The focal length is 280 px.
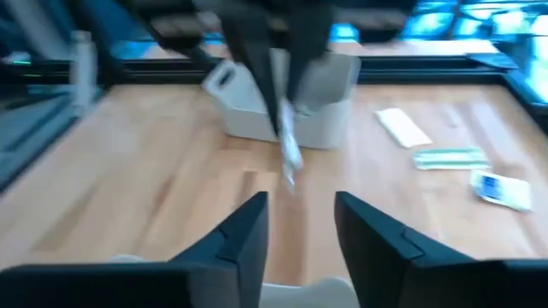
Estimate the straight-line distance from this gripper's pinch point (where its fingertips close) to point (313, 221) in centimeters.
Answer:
21.0

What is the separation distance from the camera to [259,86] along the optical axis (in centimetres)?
17.0

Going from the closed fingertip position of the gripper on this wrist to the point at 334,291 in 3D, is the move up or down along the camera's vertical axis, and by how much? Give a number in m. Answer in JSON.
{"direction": "down", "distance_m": 0.076}

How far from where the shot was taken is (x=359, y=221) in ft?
0.26

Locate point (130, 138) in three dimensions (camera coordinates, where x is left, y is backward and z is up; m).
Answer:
(0.236, -0.437, 0.028)

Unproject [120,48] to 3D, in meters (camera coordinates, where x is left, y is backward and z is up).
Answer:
(0.322, -0.554, 0.217)

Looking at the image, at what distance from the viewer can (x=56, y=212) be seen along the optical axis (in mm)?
340

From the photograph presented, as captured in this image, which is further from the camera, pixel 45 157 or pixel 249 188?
pixel 45 157

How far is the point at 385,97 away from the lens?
471 mm

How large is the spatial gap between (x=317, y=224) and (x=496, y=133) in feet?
0.98

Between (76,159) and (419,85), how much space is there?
574mm

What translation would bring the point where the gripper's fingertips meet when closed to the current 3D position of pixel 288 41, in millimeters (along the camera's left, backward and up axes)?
(5, -58, 88)

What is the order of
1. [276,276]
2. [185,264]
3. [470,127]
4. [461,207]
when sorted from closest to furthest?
1. [185,264]
2. [276,276]
3. [461,207]
4. [470,127]

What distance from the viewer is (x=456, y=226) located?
29.3cm

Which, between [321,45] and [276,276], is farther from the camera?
[276,276]

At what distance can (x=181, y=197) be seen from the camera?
34.6cm

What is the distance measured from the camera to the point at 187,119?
0.46 meters

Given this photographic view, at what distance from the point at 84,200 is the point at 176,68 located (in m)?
0.32

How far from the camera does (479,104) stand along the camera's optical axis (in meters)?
0.44

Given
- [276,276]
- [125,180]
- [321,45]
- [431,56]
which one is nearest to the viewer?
[321,45]

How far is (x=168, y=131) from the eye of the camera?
1.455 ft

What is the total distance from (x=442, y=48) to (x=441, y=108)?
20.2cm

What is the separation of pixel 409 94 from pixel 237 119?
30.0 cm

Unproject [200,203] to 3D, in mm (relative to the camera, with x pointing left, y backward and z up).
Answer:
(96, -338, -58)

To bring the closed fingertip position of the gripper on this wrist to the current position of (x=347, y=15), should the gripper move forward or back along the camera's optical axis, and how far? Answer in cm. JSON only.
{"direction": "forward", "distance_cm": 7.3}

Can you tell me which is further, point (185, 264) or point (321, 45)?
point (321, 45)

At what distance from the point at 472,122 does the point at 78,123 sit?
0.64 meters
